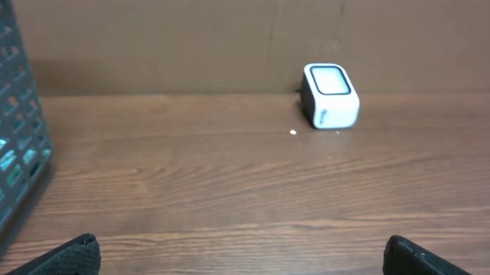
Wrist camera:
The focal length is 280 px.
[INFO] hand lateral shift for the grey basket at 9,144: left: 25 centimeters
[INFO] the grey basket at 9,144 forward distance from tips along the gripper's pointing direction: 20 centimeters
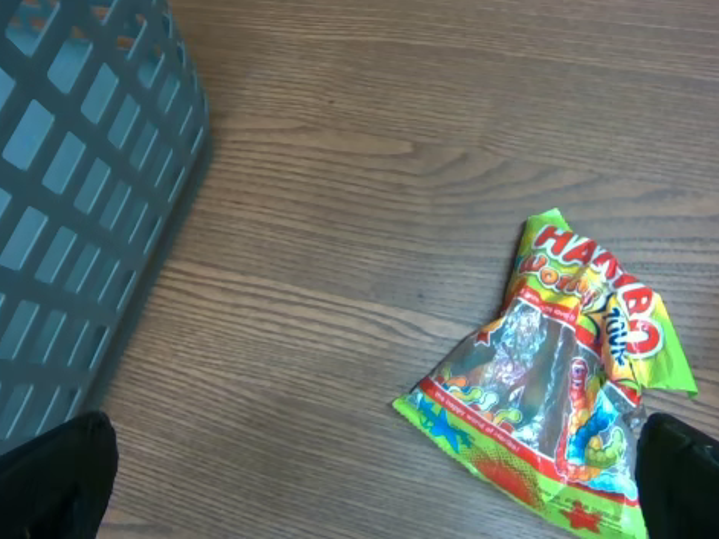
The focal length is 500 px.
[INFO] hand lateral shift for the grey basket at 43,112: left: 13 centimeters
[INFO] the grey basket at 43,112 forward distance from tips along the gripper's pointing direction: 13 centimeters
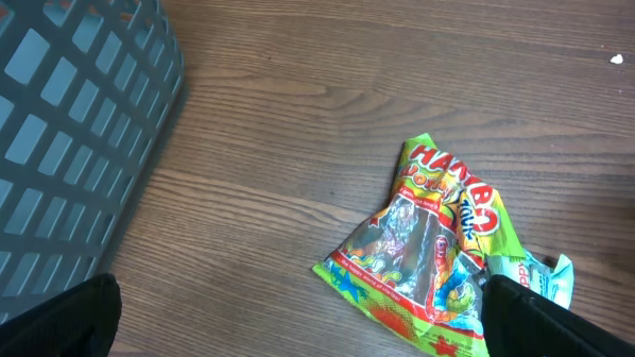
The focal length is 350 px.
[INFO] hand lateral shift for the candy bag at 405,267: right: 8 centimeters
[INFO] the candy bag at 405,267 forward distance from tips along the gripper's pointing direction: 14 centimeters
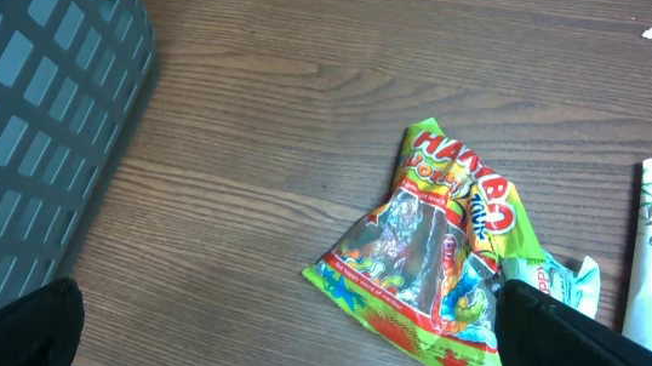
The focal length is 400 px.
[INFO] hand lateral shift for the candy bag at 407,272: right: 8 centimeters
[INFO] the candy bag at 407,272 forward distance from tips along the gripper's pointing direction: 14 centimeters
